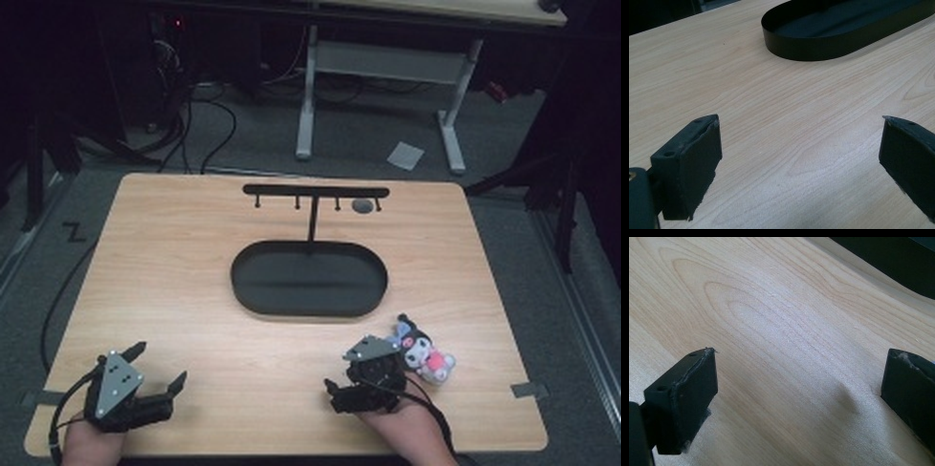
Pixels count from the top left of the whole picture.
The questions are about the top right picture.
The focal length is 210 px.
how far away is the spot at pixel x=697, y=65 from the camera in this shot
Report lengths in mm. 290 millimetres
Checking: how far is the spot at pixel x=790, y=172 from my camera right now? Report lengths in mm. 155 millimetres
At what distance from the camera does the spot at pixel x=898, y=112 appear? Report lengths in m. 0.182 metres
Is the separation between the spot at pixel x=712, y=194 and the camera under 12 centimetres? nope
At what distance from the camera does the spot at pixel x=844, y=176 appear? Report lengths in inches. 5.8 inches
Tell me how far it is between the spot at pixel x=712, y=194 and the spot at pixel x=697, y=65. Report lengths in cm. 20.1 centimetres
